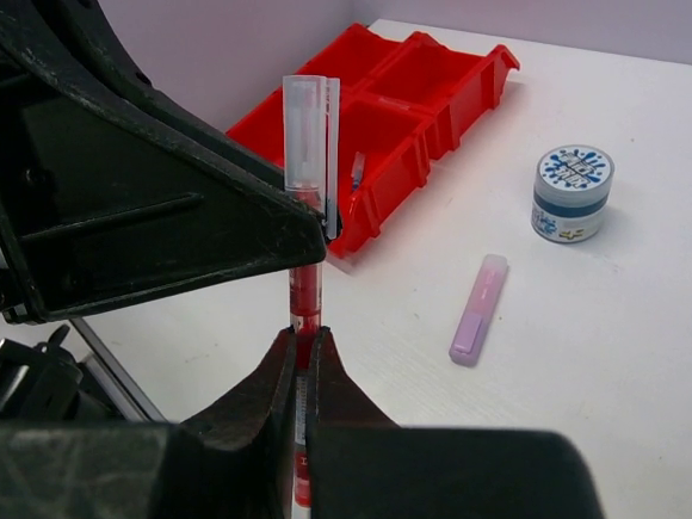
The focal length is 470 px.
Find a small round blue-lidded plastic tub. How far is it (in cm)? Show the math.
Pixel: (574, 173)
Opposite edges: (564, 243), (579, 146)
Apparent size = sqrt((579 - 564)^2 + (243 - 146)^2) = 98 px
True size ≈ 9.0 cm
Depth = focal length * true size / apparent size = 470 * 9.0 / 98 = 43.2 cm
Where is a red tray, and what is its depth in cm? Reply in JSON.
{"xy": [445, 96], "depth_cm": 52.1}
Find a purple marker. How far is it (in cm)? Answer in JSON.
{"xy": [479, 309], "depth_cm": 43.2}
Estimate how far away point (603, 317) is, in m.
0.404
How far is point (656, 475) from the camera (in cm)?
32.7
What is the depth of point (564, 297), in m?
0.425
